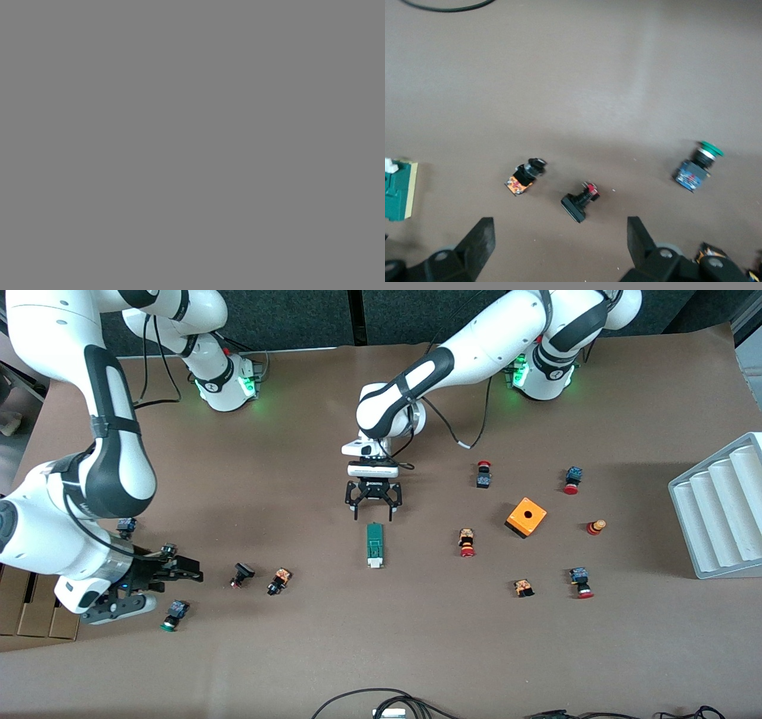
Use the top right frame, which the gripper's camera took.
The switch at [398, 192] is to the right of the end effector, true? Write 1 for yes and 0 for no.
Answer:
0
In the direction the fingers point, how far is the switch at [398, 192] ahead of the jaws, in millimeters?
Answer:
Still 283 millimeters.
